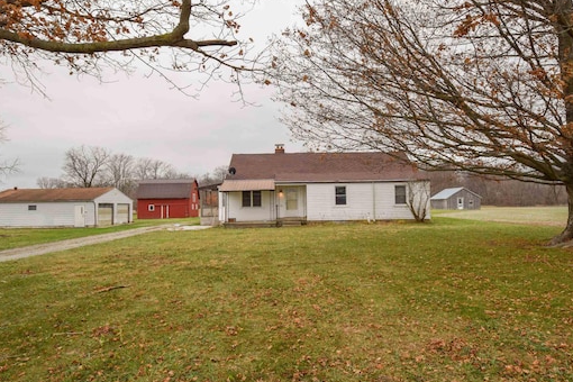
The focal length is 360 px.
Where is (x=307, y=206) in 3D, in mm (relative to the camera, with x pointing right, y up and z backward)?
(1342, -987, -23451)

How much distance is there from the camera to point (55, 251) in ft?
42.8

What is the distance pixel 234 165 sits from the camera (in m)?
26.1

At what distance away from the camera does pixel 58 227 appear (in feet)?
97.4

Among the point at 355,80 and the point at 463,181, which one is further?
the point at 463,181

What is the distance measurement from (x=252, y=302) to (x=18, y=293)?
174 inches

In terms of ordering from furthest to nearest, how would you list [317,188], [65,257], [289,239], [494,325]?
[317,188]
[289,239]
[65,257]
[494,325]

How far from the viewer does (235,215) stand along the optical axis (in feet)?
77.6

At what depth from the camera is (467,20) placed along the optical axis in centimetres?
707

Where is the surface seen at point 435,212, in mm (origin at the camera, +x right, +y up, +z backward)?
(18335, -2700, -44689)

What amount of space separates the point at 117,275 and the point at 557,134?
9.85 metres

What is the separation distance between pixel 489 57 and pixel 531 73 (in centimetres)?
100

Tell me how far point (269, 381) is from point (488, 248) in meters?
8.52

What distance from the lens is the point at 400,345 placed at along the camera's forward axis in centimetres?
415

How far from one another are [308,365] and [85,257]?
946 cm

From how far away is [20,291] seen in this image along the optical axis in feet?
21.9

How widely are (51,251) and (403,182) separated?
765 inches

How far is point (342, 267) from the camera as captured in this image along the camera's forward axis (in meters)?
8.22

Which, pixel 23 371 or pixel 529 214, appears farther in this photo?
pixel 529 214

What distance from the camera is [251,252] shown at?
10946 millimetres

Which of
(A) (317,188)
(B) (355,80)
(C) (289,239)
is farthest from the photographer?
(A) (317,188)

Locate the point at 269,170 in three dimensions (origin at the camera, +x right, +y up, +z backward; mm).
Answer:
(-1254, 1482, -25633)

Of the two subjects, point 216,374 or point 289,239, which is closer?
point 216,374
